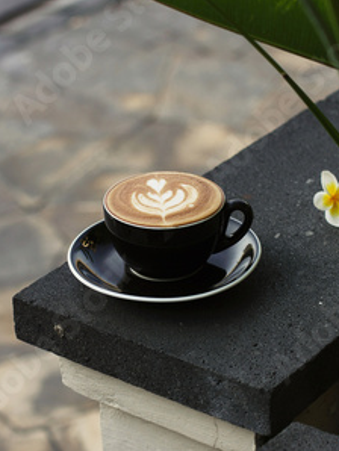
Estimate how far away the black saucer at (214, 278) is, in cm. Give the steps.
Edges: (66, 258), (255, 269)
Physical span ≈ 16.1 cm
Span in the image = √((255 - 66)² + (269 - 258)²) = 189 px
Focal length ≈ 1820 px
Depth = focal length × physical span / span in the image = 1820 × 16.1 / 189 = 155.0 cm
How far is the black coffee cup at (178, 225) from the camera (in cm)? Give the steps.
Edges: (103, 220), (253, 220)
Physical span ≈ 12.5 cm
Span in the image = 253 - 103 = 150 px
Depth = focal length × physical span / span in the image = 1820 × 12.5 / 150 = 151.7 cm
